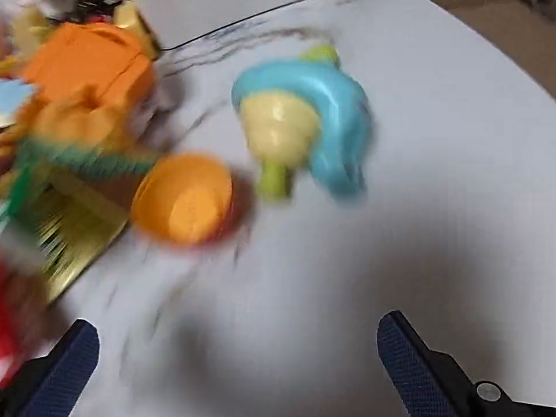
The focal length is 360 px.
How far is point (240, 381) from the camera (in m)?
0.144
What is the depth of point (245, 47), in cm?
25.4
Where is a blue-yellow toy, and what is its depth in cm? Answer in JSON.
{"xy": [305, 123], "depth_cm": 15.1}
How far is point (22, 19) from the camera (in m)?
0.236
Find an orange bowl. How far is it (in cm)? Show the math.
Location: (186, 198)
Edge pixels: (131, 204), (237, 197)
Size in the image = sqrt((237 - 131)^2 + (204 - 197)^2) = 106 px
True size ≈ 5.2 cm
Distance = focal length * true size / size in the image = 360 * 5.2 / 106 = 17.7 cm
